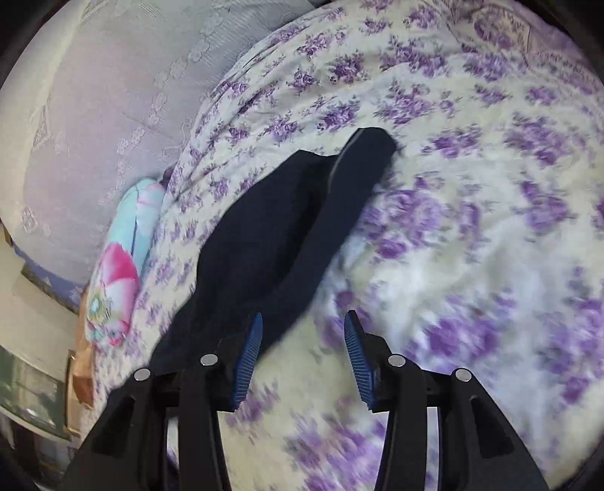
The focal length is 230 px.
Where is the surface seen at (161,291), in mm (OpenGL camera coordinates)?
(-254, -59, -355)

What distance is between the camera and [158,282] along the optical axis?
382 millimetres

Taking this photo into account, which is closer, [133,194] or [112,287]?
[112,287]

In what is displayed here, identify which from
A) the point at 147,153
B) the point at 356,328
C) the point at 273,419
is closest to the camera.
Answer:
the point at 356,328

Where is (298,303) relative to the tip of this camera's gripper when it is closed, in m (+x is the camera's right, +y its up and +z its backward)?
(-0.005, 0.004, -0.033)

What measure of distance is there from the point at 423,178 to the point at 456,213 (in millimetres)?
43

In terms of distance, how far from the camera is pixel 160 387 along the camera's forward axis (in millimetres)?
63

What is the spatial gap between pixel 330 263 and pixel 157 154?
0.581 metres

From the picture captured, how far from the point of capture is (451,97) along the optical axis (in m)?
0.176

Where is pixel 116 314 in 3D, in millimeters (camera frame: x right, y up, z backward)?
(-379, -115, -345)

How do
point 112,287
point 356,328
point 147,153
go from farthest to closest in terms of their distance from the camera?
1. point 147,153
2. point 112,287
3. point 356,328

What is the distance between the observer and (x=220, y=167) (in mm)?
368

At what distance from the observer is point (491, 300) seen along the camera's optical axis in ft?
0.308

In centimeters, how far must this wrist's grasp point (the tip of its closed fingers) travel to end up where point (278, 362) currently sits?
5.0

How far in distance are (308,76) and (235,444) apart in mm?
440

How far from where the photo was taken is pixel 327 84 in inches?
10.48

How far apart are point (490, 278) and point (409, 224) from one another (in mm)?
67

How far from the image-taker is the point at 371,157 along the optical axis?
169 millimetres

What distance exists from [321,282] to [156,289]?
358 millimetres

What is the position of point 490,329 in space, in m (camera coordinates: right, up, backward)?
(0.098, -0.038, -0.088)

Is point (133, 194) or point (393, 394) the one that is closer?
point (393, 394)

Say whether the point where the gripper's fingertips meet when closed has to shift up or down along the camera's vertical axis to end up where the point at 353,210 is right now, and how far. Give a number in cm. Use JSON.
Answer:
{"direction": "up", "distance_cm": 7.0}

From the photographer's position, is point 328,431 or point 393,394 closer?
point 393,394

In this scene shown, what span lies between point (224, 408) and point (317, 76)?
1.229 ft

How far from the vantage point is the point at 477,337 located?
9.1 centimetres

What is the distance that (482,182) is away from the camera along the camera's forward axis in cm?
12.3

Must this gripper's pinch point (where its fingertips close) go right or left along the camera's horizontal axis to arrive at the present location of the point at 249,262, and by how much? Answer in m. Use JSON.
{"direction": "left", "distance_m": 0.046}
